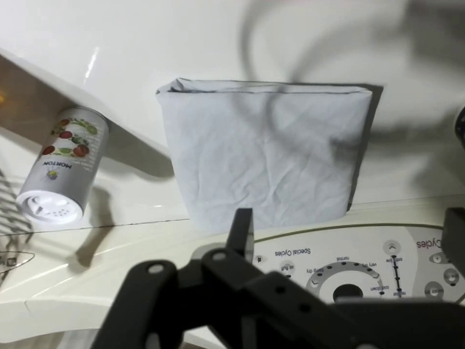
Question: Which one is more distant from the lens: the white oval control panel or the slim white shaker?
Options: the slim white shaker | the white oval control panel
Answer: the white oval control panel

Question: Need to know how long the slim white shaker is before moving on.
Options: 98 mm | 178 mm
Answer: 98 mm

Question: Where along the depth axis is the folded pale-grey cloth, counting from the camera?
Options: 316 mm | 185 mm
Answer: 316 mm

